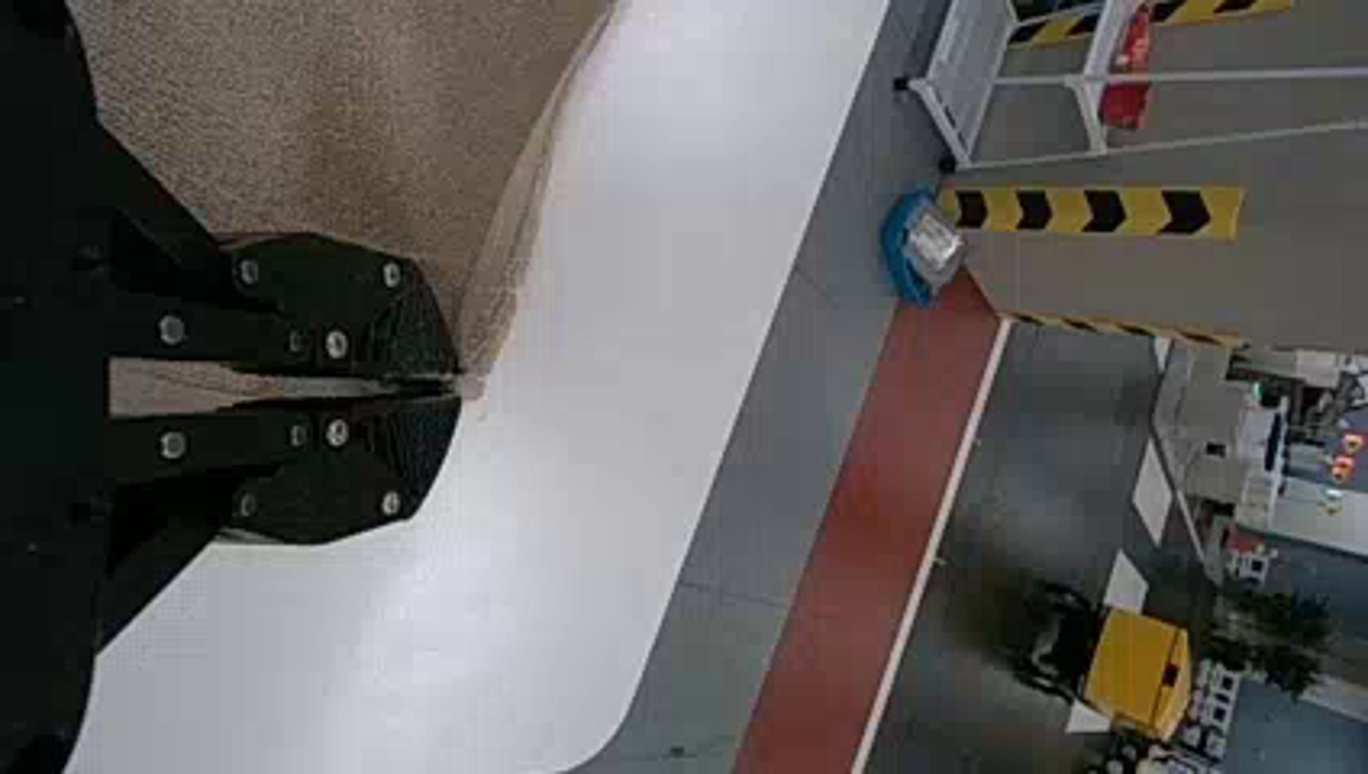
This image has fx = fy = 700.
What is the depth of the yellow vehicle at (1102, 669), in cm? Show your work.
Real size ≈ 51.7 cm
Endpoints: (1091, 703), (1123, 612)
Size in the image = √((1123 - 1091)² + (703 - 612)²) = 96 px
Depth = focal length × real size / size in the image = 700 × 51.7 / 96 = 377.0 cm
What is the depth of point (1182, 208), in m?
1.777
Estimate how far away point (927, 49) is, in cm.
199.0
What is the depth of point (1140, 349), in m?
4.848
